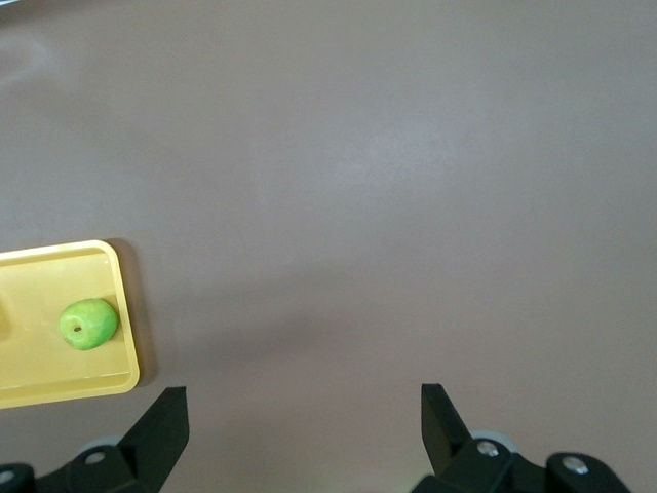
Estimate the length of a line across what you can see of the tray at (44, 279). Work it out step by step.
Actual size ≈ 26.2 cm
Edge pixels: (50, 246), (71, 399)
Size in the image = sqrt((71 - 50)^2 + (399 - 246)^2) = 154 px
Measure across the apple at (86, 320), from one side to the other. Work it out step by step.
Actual size ≈ 7.3 cm
Edge pixels: (76, 303), (100, 343)
Size in the image = sqrt((100 - 76)^2 + (343 - 303)^2) = 47 px
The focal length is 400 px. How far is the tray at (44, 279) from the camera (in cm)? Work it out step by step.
Distance from the camera = focal length * actual size / size in the image = 400 * 26.2 / 154 = 68.1 cm
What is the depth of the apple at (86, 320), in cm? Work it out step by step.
Distance from the camera = focal length * actual size / size in the image = 400 * 7.3 / 47 = 62.1 cm
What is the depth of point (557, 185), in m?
0.64
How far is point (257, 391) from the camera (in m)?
0.69
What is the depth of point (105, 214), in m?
0.67
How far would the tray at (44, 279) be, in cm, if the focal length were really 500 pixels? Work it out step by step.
Distance from the camera = focal length * actual size / size in the image = 500 * 26.2 / 154 = 85.1 cm
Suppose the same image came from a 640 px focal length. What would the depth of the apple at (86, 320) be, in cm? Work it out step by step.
Distance from the camera = focal length * actual size / size in the image = 640 * 7.3 / 47 = 99.4 cm
